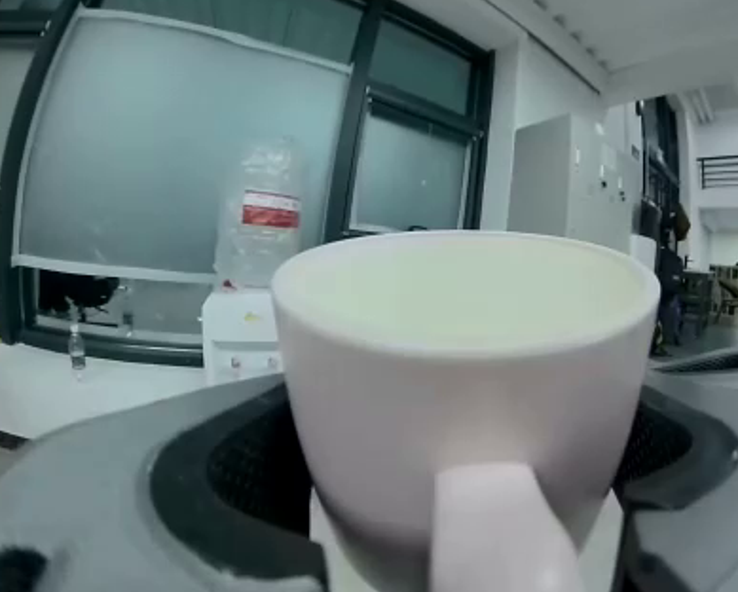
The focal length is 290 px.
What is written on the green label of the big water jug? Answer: The label is red and white, not green.
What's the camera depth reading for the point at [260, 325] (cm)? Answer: 87
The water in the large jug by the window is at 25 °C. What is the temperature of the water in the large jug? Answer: The water in the large jug is at 25 °C.
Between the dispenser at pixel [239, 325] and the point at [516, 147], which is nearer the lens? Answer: dispenser at pixel [239, 325]
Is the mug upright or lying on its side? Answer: The mug is upright.
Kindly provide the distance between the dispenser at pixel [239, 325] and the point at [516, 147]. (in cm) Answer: 161
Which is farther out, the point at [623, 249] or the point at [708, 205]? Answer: point at [708, 205]
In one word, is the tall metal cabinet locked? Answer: Unknown
